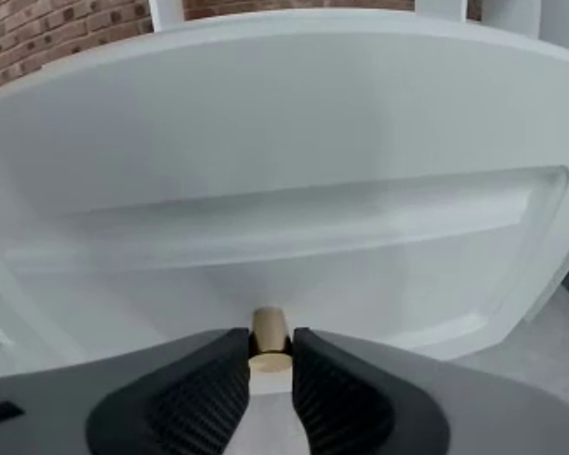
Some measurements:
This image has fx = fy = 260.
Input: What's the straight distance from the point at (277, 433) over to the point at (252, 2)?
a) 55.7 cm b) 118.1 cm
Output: b) 118.1 cm
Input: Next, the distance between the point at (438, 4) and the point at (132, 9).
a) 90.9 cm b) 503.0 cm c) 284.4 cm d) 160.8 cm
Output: a) 90.9 cm
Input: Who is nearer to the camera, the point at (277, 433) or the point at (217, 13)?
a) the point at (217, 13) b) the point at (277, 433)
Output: b) the point at (277, 433)
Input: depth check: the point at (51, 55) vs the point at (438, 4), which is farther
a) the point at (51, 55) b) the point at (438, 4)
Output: a) the point at (51, 55)
